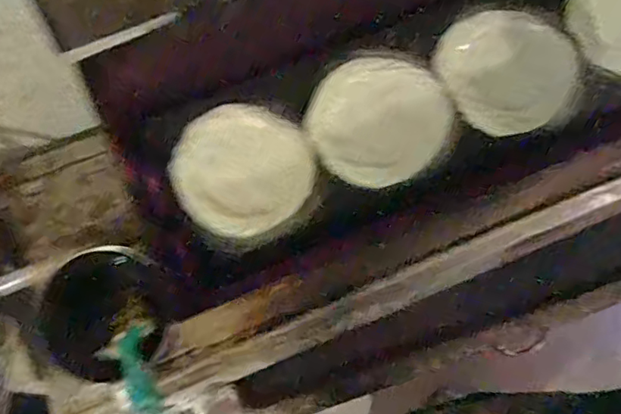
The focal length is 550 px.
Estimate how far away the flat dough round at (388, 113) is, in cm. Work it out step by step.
Edge pixels: (302, 123), (455, 122)
Real size ≈ 15.8 cm
Size in the image = √((455 − 302)² + (123 − 122)²) = 153 px
Distance from the camera = focal length × real size / size in the image = 550 × 15.8 / 153 = 56.8 cm
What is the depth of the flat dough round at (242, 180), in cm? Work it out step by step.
Edge pixels: (167, 170), (317, 170)
Real size ≈ 15.1 cm
Size in the image = 317 − 167 = 150 px
Distance from the camera = focal length × real size / size in the image = 550 × 15.1 / 150 = 55.4 cm
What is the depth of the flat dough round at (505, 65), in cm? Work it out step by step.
Edge pixels: (432, 69), (581, 69)
Real size ≈ 15.7 cm
Size in the image = 581 − 432 = 149 px
Distance from the camera = focal length × real size / size in the image = 550 × 15.7 / 149 = 58.0 cm
